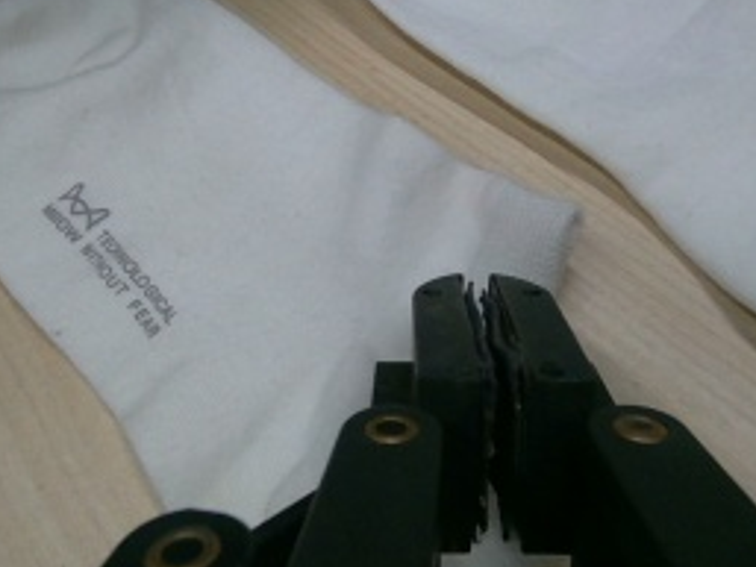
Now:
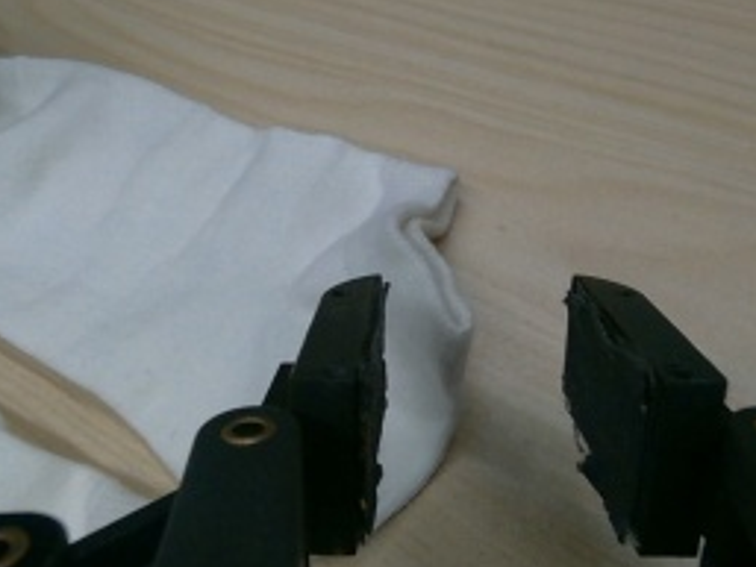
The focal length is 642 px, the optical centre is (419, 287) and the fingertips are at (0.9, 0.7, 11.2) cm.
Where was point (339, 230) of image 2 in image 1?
out of view
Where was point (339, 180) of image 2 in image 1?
out of view
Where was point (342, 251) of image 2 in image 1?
out of view
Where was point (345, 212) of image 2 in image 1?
out of view
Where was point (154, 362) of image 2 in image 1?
[668, 139]
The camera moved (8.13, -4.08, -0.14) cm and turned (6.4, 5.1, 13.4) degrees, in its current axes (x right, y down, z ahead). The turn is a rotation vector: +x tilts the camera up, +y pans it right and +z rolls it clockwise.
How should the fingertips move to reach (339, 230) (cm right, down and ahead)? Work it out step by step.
In image 1: out of view, so can't triangulate
Depth by eye ≈ 14.2 cm
Right of the camera = (x - centre x) · depth / focal length = (339 - 419) · 14.2 / 642 = -1.8 cm
Down from the camera = (y - centre y) · depth / focal length = (230 - 287) · 14.2 / 642 = -1.3 cm
Offset = (right, down, depth) - fingertips = (-1.8, -1.3, 14.2) - (0.9, 0.7, 11.2) = (-2.7, -2.0, 3.0) cm
If I closed now, would that point be between the fingertips? no
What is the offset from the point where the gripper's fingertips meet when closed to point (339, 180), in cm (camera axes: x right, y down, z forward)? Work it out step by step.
In image 1: out of view, so can't triangulate
Depth by eye ≈ 15.1 cm
Right of the camera = (x - centre x) · depth / focal length = (339 - 419) · 15.1 / 642 = -1.9 cm
Down from the camera = (y - centre y) · depth / focal length = (180 - 287) · 15.1 / 642 = -2.5 cm
Offset = (right, down, depth) - fingertips = (-1.9, -2.5, 15.1) - (0.9, 0.7, 11.2) = (-2.8, -3.2, 3.9) cm
If I closed now, would that point be between the fingertips? no
